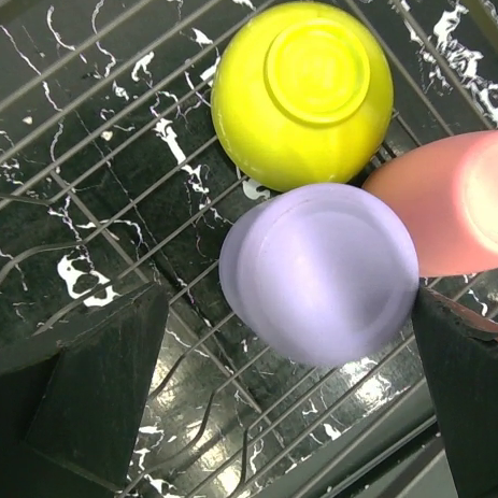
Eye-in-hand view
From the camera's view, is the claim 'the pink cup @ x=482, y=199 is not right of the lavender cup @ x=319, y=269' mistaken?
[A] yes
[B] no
[A]
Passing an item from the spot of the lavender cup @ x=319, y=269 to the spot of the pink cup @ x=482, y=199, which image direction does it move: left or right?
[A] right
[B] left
[A]
